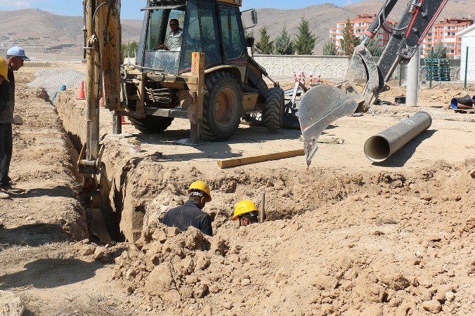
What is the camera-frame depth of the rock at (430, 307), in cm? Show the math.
Edge pixels: (422, 306), (442, 306)
Physical size across the line of sight ≈ 12.2 cm
Size in pixels = 442 − 422 = 20 px
Focal length ≈ 520 px
Depth = focal length × physical size ÷ size in pixels = 520 × 12.2 ÷ 20 = 317.2 cm
